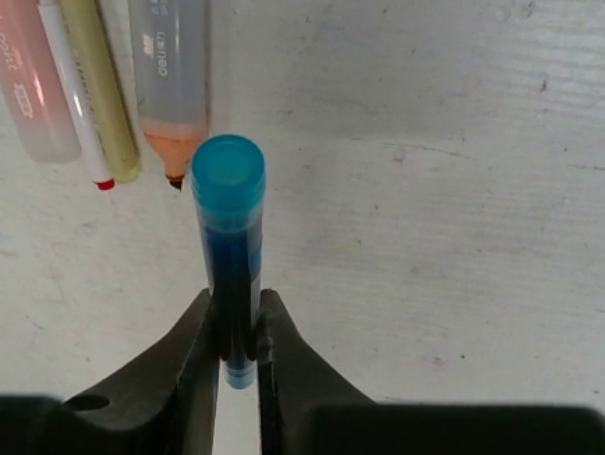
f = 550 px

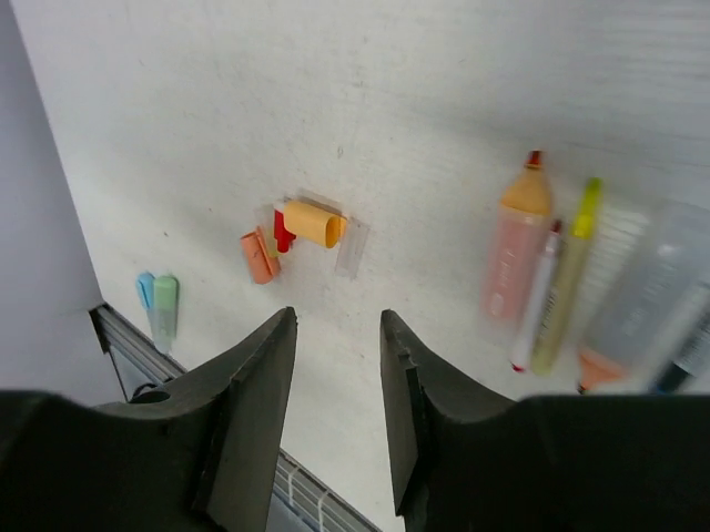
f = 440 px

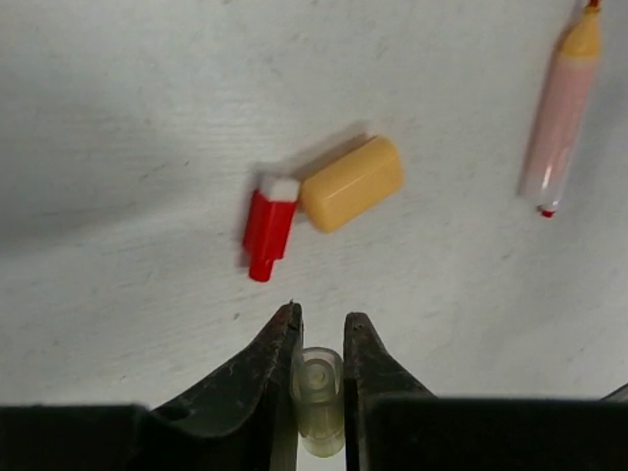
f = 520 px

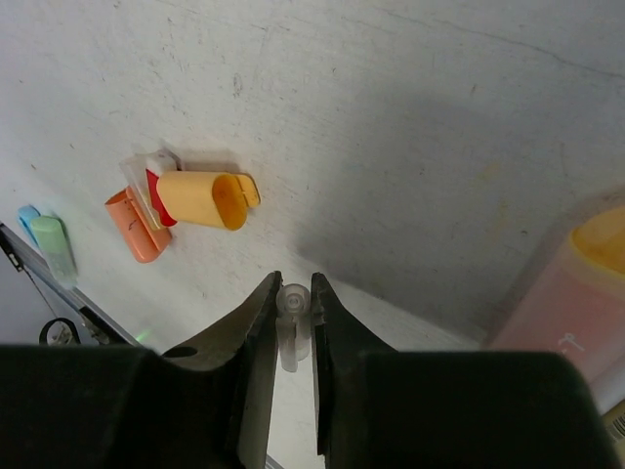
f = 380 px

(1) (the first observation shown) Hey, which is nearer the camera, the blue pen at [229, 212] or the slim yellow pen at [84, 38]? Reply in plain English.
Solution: Between the blue pen at [229, 212] and the slim yellow pen at [84, 38], the one more in the foreground is the blue pen.
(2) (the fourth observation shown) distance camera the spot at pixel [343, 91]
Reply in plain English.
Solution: The spot at pixel [343, 91] sits 10.5 cm from the camera.
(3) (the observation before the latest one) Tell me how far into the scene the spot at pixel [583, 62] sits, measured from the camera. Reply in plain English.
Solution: The spot at pixel [583, 62] sits 24.0 cm from the camera.
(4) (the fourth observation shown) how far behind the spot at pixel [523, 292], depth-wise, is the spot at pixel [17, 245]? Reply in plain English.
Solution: Seen from the camera, the spot at pixel [17, 245] lies further off than the spot at pixel [523, 292] by about 50.0 cm.
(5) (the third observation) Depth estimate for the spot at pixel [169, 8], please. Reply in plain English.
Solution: The spot at pixel [169, 8] has a depth from the camera of 15.1 cm.
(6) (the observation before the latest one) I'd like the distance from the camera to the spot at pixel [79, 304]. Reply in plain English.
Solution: The spot at pixel [79, 304] lies at roughly 17.5 cm from the camera.
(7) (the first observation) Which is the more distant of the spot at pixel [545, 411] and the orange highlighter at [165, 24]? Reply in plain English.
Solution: Between the spot at pixel [545, 411] and the orange highlighter at [165, 24], the greater distance from the camera belongs to the orange highlighter at [165, 24].
